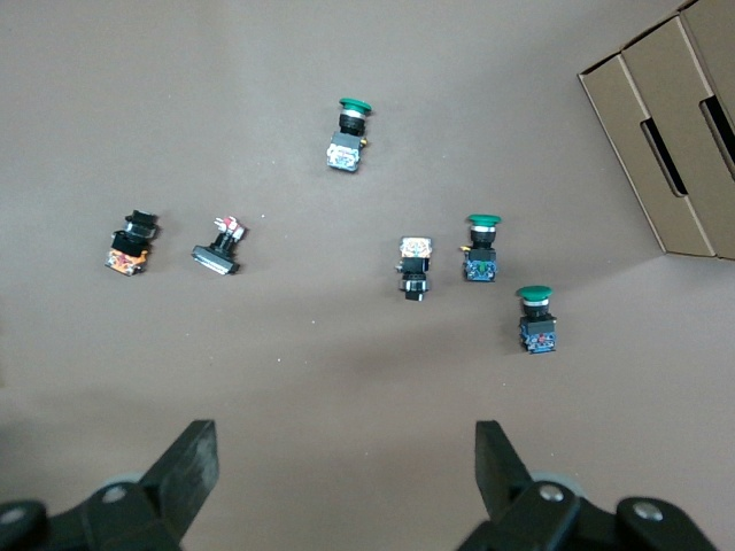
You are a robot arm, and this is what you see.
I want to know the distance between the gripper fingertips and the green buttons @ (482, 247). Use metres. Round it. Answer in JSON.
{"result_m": 0.40}
